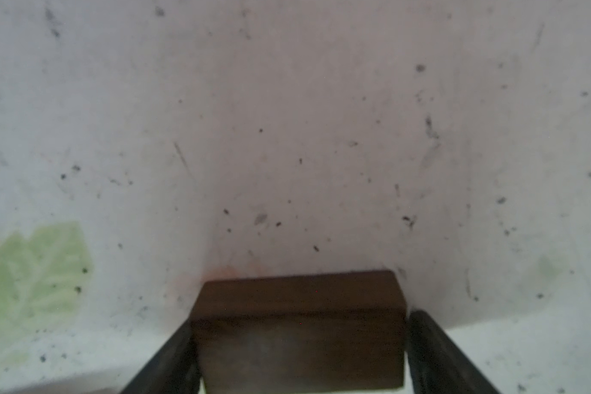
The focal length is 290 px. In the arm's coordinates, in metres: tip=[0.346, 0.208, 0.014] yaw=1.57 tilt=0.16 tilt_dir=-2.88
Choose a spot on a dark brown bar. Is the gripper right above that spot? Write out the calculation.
Dark brown bar: at (301, 350)
Going straight down, the gripper lands at: (304, 329)
Error right in the image: about 0.000 m
Error up in the image: about 0.005 m (measured in the arm's xy plane; from this camera angle, the point appears below the landing spot)
Image right, in the arm's axes = (cos(yaw), sin(yaw)) = (cos(1.57), sin(1.57)) = (0.001, 1.000)
Image up, in the arm's axes = (-sin(yaw), cos(yaw)) = (-1.000, 0.001)
Move = error right * image right + error up * image up = 0.000 * (0.001, 1.000) + 0.005 * (-1.000, 0.001) = (-0.005, 0.000) m
Goal = tip + move = (0.346, 0.208) + (-0.005, 0.000) = (0.341, 0.208) m
Length of the move = sqrt((-0.005)^2 + 0.000^2) = 0.005 m
Lined up (within 0.02 m)? 0.005 < 0.02, so yes
